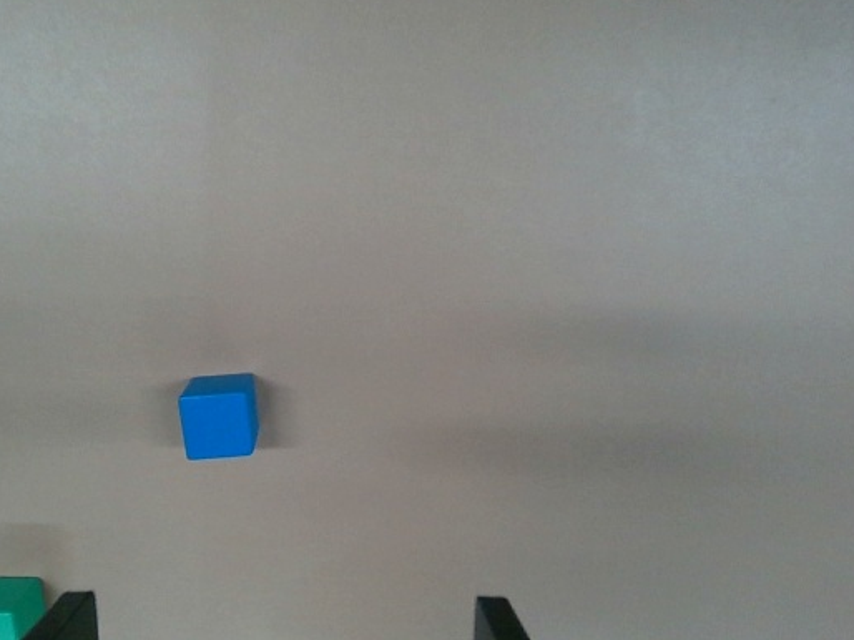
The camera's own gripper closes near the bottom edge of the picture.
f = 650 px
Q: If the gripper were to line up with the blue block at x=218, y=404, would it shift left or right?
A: Hmm, left.
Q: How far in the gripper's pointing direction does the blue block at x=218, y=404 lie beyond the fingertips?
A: Around 29.6 centimeters to go.
